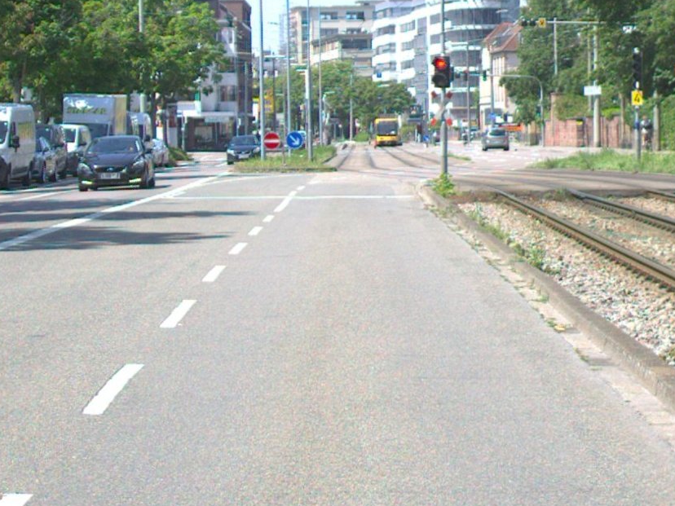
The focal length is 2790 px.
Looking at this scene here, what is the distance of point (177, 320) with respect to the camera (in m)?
21.1

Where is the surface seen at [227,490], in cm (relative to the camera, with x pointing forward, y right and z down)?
(1137, -45, 96)

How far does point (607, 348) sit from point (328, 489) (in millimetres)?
7453

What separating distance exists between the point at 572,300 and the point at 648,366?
5899 millimetres

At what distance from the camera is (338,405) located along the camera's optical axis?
14.8 metres

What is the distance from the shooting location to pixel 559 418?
14.3m

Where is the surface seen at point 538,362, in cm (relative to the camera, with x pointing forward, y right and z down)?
(1759, 126, 68)

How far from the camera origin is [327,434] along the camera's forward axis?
531 inches

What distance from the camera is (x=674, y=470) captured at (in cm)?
1228

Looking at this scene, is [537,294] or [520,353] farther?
[537,294]

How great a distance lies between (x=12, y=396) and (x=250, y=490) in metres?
4.12

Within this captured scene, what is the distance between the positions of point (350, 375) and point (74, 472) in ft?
15.6

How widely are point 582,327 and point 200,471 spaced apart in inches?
334

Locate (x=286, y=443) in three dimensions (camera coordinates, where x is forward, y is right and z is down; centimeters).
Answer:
(1308, -24, 88)

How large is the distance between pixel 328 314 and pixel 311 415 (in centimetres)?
718

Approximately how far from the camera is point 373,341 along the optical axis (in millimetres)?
19056

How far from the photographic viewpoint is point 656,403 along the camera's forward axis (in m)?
15.2

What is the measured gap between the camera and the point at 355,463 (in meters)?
12.3

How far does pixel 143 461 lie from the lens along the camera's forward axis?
41.1ft
